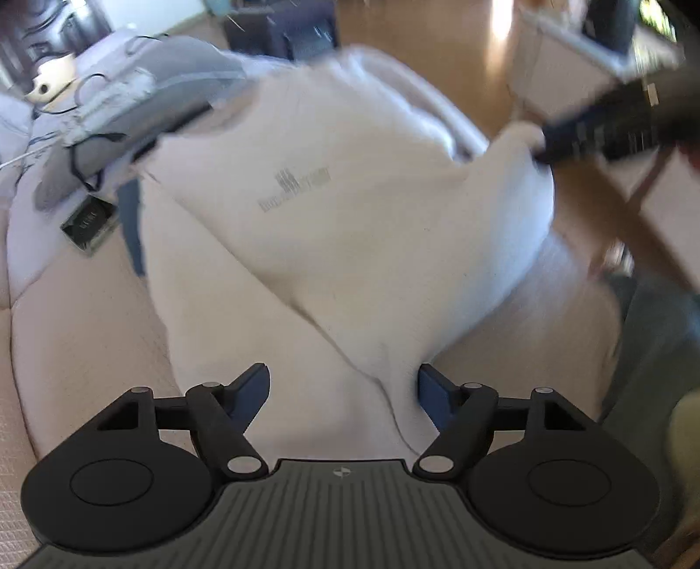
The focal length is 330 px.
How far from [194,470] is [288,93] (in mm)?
337

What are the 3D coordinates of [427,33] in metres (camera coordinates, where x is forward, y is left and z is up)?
(1.284, -0.472, 1.397)

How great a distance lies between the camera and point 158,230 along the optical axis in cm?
23.0

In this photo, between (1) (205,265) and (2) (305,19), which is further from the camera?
(2) (305,19)

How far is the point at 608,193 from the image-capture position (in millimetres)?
724

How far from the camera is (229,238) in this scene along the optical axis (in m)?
0.25

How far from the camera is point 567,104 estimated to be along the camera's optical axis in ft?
1.73

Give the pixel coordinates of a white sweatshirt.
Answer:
(350,209)

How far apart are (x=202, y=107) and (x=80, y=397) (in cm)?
40.5

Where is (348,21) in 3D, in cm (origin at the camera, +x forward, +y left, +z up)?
(145.4, -6.1, 165.0)

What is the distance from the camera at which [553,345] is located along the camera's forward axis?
0.23 m

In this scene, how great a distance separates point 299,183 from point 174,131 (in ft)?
0.83

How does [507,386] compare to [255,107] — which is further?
[255,107]

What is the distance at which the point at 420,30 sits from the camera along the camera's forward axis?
1.31 m

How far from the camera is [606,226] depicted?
26.82 inches

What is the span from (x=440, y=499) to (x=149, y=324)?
11.05 inches

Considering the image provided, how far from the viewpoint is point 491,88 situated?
100.2 centimetres

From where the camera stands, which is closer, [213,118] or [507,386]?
[507,386]
